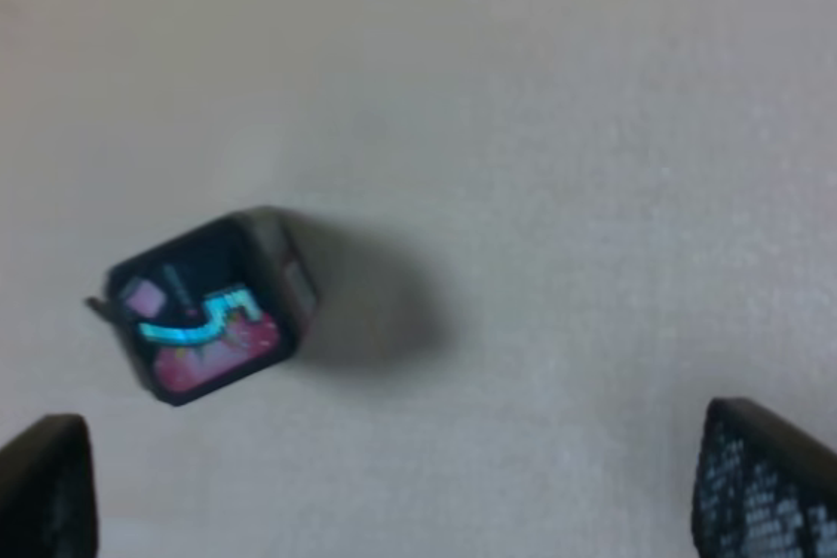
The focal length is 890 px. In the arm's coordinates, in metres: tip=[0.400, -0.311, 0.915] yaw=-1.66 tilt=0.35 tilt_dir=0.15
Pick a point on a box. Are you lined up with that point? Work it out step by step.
Box: at (204, 312)
Spot straight below the gripper: (420, 306)
Gap right in the image ≈ -0.054 m
Gap up in the image ≈ 0.008 m
Image right, in the arm's axes = (cos(yaw), sin(yaw)) = (cos(-1.66), sin(-1.66)) = (-0.089, -0.996)
Image up, in the arm's axes = (-sin(yaw), cos(yaw)) = (0.996, -0.089)
Move = gap right × image right + gap up × image up = -0.054 × (-0.089, -0.996) + 0.008 × (0.996, -0.089) = (0.013, 0.053) m
Goal = tip + move = (0.400, -0.311) + (0.013, 0.053) = (0.413, -0.258) m
Distance to move = √(0.013² + 0.053²) = 0.055 m
Lined up (within 0.02 m)? 0.055 ≥ 0.02, so no
